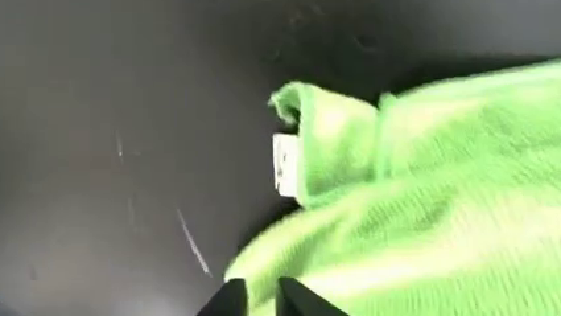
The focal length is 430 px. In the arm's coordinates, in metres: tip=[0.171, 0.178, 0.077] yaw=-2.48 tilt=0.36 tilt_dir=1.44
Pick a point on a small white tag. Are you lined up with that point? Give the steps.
Small white tag: pixel (285, 142)
Where the gripper would land: (290, 179)
Offset right in the picture ~ -0.005 m
Offset up in the picture ~ 0.009 m
Picture right, in the arm's axes = (cos(yaw), sin(yaw)) = (cos(-2.48), sin(-2.48)) = (-0.789, -0.614)
Picture up, in the arm's axes = (-sin(yaw), cos(yaw)) = (0.614, -0.789)
Move = offset right * picture right + offset up * picture up = -0.005 * (-0.789, -0.614) + 0.009 * (0.614, -0.789) = (0.009, -0.004) m
New position = tip + move = (0.171, 0.178) + (0.009, -0.004) = (0.180, 0.174) m
Length of the move = sqrt(0.009**2 + (-0.004)**2) = 0.010 m
Lined up (within 0.02 m)? 0.010 < 0.02, so yes
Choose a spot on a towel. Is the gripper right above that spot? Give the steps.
Towel: pixel (461, 233)
Where the gripper would land: (290, 179)
Offset right in the picture ~ 0.052 m
Offset up in the picture ~ 0.004 m
Picture right, in the arm's axes = (cos(yaw), sin(yaw)) = (cos(-2.48), sin(-2.48)) = (-0.789, -0.614)
Picture up, in the arm's axes = (-sin(yaw), cos(yaw)) = (0.614, -0.789)
Move = offset right * picture right + offset up * picture up = 0.052 * (-0.789, -0.614) + 0.004 * (0.614, -0.789) = (-0.039, -0.035) m
New position = tip + move = (0.171, 0.178) + (-0.039, -0.035) = (0.132, 0.143) m
Length of the move = sqrt((-0.039)**2 + (-0.035)**2) = 0.052 m
Lined up (within 0.02 m)? 0.052 >= 0.02, so no
